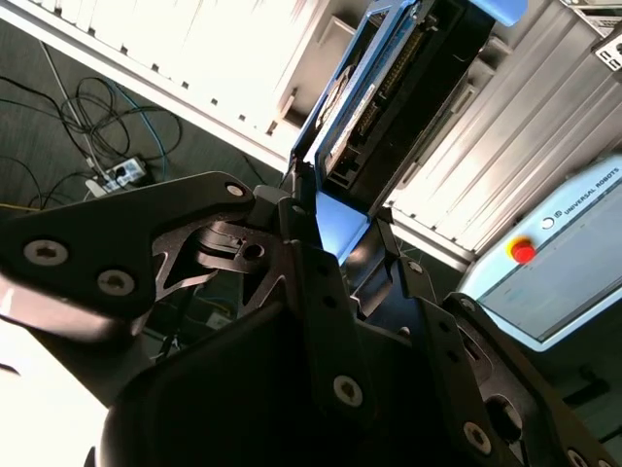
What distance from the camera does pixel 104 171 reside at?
55.30 inches

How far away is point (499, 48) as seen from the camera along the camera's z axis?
0.414 meters

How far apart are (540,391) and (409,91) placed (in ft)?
0.325

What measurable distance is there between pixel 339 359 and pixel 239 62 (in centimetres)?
46.5

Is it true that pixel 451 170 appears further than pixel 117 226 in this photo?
Yes

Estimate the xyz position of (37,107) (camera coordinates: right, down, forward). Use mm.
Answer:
(-937, -427, 1311)

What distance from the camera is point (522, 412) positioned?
94mm

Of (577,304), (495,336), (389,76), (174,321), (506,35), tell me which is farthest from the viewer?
(174,321)

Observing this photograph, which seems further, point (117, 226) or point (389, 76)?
point (389, 76)

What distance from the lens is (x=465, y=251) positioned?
1.953ft

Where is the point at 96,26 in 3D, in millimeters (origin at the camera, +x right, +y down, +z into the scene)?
(-251, -241, 448)

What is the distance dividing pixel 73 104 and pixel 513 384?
61.37 inches

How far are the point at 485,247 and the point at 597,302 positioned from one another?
0.664 feet

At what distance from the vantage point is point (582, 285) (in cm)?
58.4

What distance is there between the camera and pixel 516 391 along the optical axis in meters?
0.097

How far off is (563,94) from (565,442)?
52.2 centimetres

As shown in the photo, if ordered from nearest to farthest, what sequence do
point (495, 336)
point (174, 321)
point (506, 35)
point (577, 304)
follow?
point (495, 336) < point (506, 35) < point (577, 304) < point (174, 321)

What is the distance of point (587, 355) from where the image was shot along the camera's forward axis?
184.8 centimetres

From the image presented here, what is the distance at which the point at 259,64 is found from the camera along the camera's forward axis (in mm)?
466

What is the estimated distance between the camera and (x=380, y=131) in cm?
13.9

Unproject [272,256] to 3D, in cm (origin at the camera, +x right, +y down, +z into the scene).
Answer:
(-1.1, 0.7, 11.4)

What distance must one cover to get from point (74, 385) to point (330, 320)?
0.047m

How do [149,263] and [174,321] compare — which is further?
[174,321]
